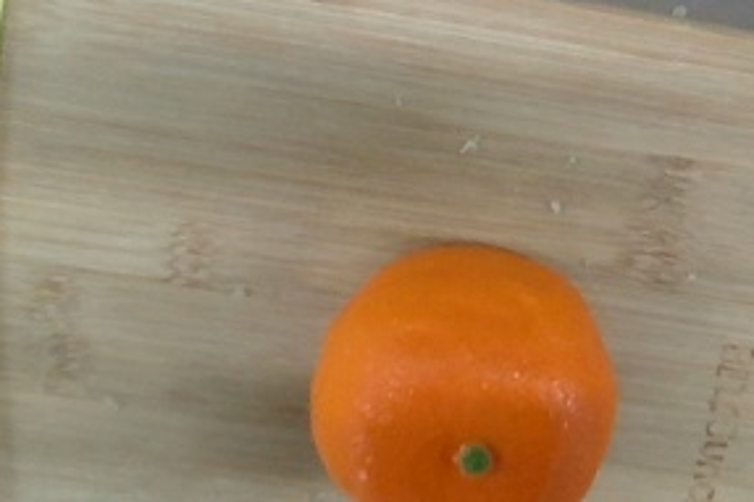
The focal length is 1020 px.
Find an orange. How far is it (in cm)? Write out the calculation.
Pixel: (463, 400)
Edge pixels: (343, 312), (592, 478)
Span in the image = √((592 − 343)² + (478 − 312)²) = 299 px
Actual span ≈ 7.0 cm
Distance from the camera = focal length × actual span ÷ span in the image = 1020 × 7.0 ÷ 299 = 23.9 cm
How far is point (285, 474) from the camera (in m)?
0.29
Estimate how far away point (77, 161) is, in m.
0.26
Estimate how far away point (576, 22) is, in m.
0.26
